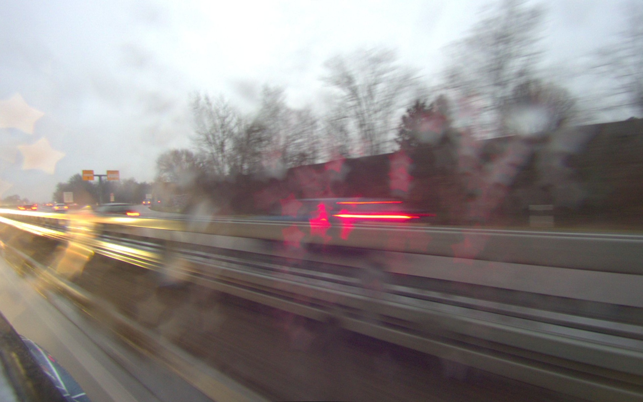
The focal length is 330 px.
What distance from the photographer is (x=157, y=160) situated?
6920 centimetres

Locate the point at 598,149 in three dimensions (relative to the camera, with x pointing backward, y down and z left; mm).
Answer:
(-18850, -2730, -15926)

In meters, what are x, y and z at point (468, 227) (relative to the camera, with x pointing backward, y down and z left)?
(-2.48, 0.20, -1.13)

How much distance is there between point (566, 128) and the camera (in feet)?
55.6

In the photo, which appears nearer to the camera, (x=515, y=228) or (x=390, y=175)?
(x=515, y=228)

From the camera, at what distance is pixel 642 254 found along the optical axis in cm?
171

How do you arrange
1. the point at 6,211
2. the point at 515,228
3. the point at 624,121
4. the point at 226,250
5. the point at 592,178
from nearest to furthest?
the point at 515,228 < the point at 226,250 < the point at 592,178 < the point at 624,121 < the point at 6,211

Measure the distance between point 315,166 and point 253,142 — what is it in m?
10.2

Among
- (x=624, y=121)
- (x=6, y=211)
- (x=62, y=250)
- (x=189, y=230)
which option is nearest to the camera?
(x=189, y=230)

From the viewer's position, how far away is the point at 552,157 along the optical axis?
16.8 m

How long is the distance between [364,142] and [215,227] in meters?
24.9

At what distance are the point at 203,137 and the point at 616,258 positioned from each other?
42200 millimetres

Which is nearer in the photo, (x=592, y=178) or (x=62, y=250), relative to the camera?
(x=62, y=250)

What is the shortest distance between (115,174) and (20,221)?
52775 millimetres

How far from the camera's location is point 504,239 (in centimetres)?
214

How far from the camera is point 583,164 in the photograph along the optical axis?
19.1 metres

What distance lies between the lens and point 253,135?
32784mm

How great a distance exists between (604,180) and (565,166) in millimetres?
2077

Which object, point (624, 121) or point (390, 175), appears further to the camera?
point (390, 175)

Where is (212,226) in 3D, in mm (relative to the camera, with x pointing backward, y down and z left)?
(-4484, 343, 1400)

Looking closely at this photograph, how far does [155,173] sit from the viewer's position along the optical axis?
226ft

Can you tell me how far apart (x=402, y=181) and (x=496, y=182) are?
6832 mm

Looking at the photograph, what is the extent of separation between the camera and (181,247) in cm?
1106
